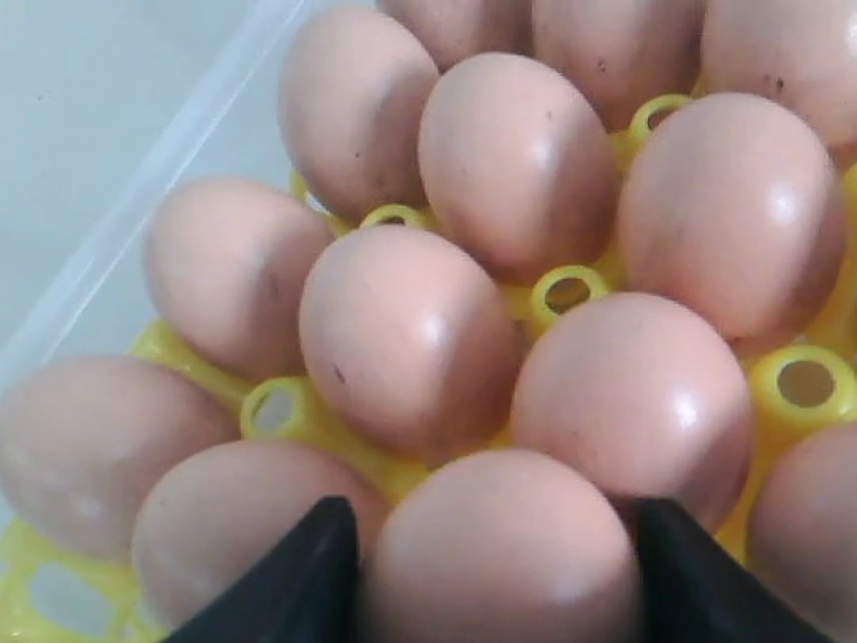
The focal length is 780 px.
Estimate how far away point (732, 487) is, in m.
0.126
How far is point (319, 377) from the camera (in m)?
0.150
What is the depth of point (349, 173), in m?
0.185
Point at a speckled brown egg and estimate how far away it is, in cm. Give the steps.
Pixel: (233, 246)
Opposite edges: (210, 361), (252, 180)
Apparent span = √((252 - 210)² + (361 - 180)²) = 186 px
Actual span ≈ 4.1 cm
Depth = focal length × actual span / apparent span = 780 × 4.1 / 186 = 17.2 cm
